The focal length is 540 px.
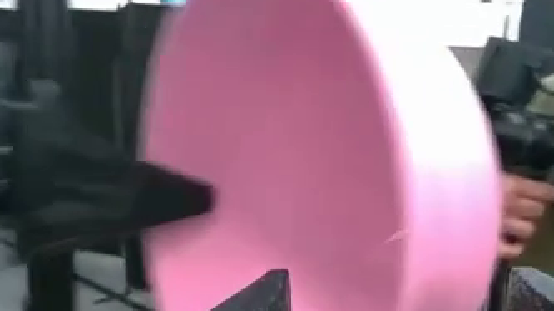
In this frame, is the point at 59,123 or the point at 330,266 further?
the point at 330,266

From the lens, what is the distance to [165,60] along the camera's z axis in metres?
0.223

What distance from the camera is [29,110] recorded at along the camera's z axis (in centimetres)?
17.0

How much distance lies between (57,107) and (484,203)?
134 millimetres

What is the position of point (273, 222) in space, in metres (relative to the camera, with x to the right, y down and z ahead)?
(-0.001, 0.030, 0.242)

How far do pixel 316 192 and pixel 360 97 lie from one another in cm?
4.9

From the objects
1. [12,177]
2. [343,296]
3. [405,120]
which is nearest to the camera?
[405,120]

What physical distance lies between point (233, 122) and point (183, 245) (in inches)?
2.24

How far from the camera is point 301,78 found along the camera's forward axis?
0.716 ft

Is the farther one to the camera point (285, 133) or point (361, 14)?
point (285, 133)

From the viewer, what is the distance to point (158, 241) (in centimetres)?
23.3

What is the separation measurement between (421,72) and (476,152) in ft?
0.095

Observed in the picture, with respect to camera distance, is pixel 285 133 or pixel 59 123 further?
pixel 285 133

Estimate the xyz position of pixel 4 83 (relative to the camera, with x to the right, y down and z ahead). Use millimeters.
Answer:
(-67, -17, 147)

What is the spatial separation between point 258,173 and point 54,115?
0.300 feet

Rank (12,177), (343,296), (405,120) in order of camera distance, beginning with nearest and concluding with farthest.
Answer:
(405,120)
(12,177)
(343,296)

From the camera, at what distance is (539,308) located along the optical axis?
0.084 metres

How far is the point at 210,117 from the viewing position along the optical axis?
237 mm

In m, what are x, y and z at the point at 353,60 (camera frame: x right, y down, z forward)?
(0.028, -0.034, 0.197)

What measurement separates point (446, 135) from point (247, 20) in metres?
0.097

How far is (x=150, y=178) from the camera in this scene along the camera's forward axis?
22.4 cm

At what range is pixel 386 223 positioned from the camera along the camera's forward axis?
206 mm

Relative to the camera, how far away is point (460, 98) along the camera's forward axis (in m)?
0.150
